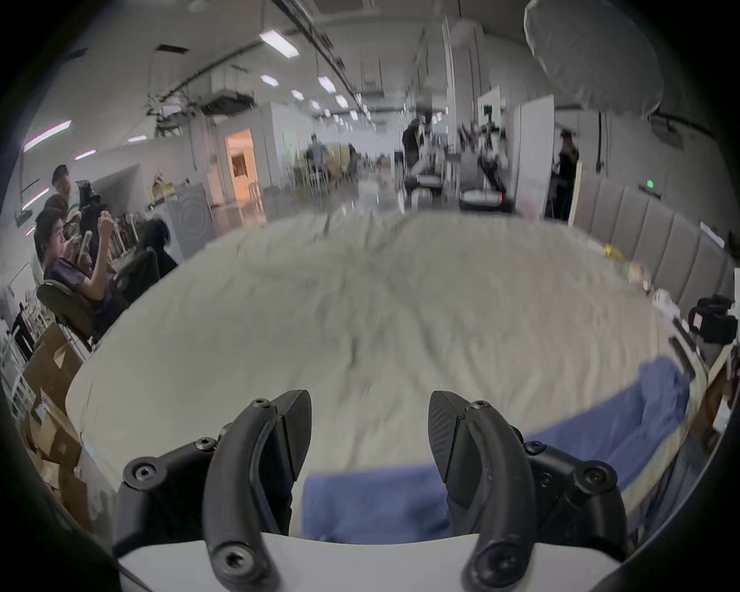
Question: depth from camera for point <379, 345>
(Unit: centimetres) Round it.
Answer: Somewhere near 34 cm.

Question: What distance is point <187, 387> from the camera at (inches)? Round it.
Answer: It's roughly 10 in from the lens.

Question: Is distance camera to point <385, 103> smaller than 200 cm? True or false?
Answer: false

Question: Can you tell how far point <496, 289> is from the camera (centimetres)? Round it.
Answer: Depth: 44 cm.

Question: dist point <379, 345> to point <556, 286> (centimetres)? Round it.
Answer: My estimate is 50 cm.

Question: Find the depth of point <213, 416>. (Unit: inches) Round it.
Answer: It's about 9 in away.

